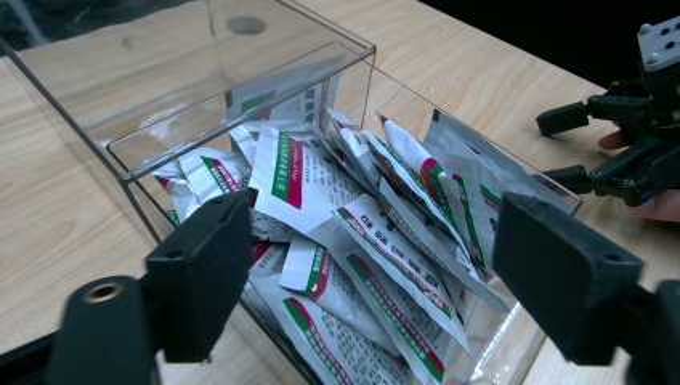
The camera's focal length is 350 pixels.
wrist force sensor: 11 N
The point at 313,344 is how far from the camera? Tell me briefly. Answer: From where the picture was taken, the point at 313,344 is about 11.4 cm away.
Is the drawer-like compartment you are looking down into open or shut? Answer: Open
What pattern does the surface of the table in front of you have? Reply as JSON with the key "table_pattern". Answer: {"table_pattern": "wood grain"}
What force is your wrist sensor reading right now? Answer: My wrist force sensor is reading 11 N.
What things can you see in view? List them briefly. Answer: Sachets, a clear plastic box, a wooden table, black gripper fingers
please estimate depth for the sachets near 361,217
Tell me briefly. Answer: The sachets near 361,217 is at a depth of 14.7 cm.
